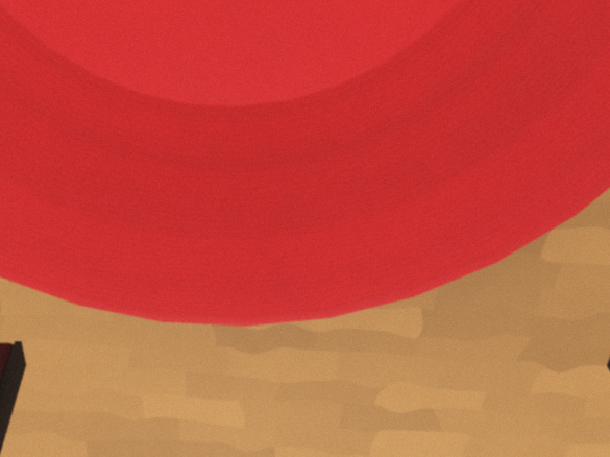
The separation between the fingertips and pixel (350, 304) measures 0.087 m.
Pixel (174, 385) lies ahead of the gripper tips, along the gripper axis, by 0.084 m.
The arm's lateral step to align the jaws with pixel (174, 385) is 0.026 m left.
